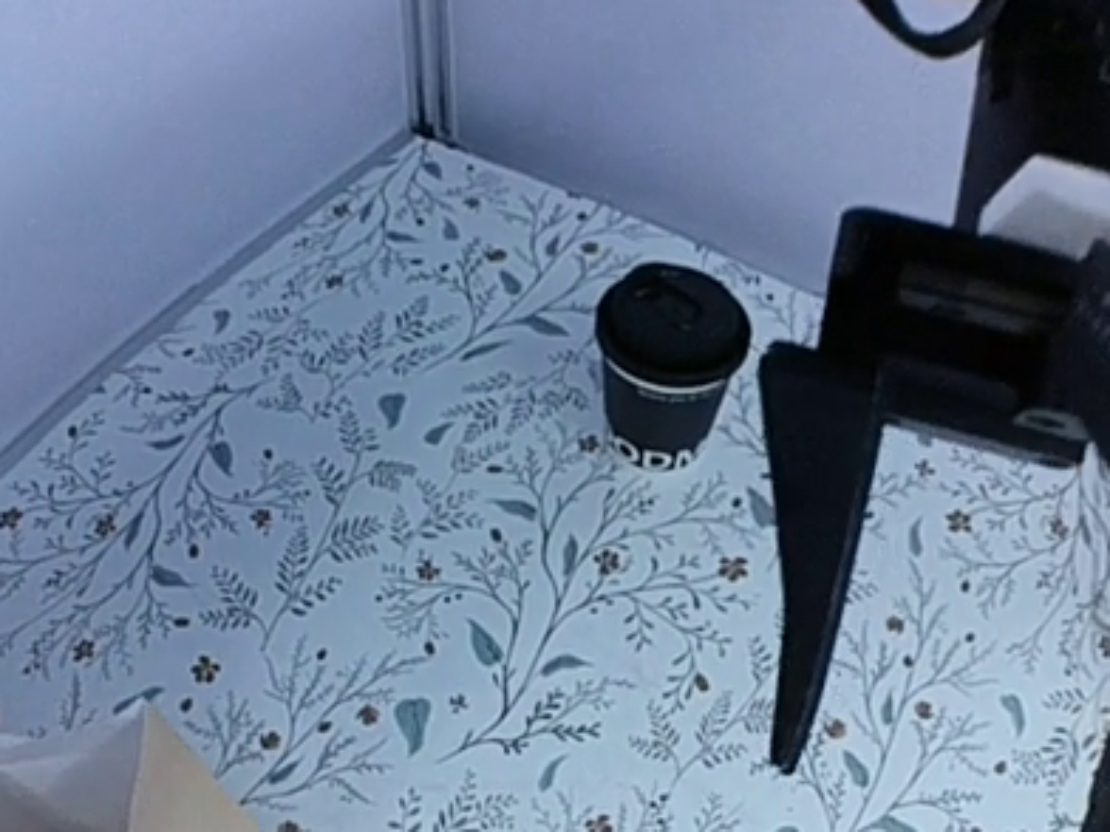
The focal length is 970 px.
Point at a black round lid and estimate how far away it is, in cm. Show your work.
Position in the image: (672, 326)
Edge pixels: (598, 325), (748, 325)
Size in the image = 748 - 598 = 150 px
Real size ~ 8.4 cm
Depth = focal length * real size / size in the image = 970 * 8.4 / 150 = 54.3 cm
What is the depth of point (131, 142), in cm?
59.5
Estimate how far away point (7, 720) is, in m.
0.489
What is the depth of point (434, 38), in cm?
80.3
